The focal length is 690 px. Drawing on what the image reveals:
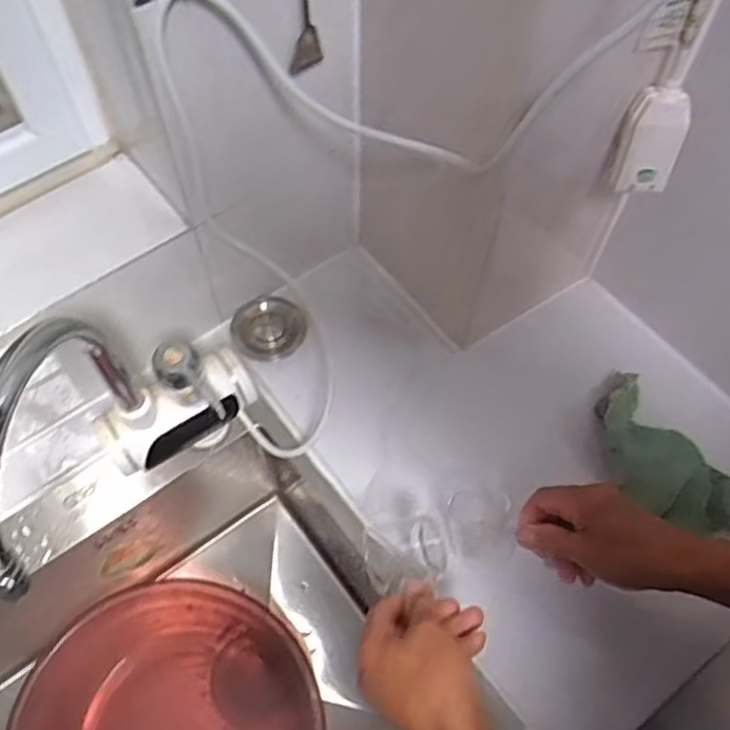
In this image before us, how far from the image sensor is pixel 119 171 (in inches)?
25.76

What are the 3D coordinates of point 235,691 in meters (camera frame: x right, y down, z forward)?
(-0.145, 0.365, 0.761)

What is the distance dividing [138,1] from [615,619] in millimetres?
640

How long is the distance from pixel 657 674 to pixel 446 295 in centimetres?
42.5

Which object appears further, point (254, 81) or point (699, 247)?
point (699, 247)

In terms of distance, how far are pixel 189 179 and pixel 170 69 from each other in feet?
0.338

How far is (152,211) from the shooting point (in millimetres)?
685

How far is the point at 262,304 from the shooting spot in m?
0.741

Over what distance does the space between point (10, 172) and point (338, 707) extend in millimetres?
634

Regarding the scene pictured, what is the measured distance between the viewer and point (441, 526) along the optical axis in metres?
0.661

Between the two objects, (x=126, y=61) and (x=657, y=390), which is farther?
(x=657, y=390)

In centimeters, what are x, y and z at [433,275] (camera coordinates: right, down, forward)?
(7.4, -9.9, 77.5)

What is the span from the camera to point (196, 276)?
707 mm

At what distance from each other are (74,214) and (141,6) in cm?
26.9

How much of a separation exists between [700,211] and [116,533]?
0.639m

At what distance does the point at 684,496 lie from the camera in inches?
26.11

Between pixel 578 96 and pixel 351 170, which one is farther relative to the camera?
pixel 351 170

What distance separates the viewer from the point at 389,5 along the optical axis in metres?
0.604

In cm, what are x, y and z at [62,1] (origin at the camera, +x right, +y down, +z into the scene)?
(-24.5, -29.4, 55.4)

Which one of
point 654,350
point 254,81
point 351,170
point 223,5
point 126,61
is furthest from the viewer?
point 654,350

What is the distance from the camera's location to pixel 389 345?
0.739 metres

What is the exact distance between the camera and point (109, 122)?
0.641 m

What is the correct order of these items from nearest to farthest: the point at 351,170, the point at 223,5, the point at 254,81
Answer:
1. the point at 223,5
2. the point at 254,81
3. the point at 351,170
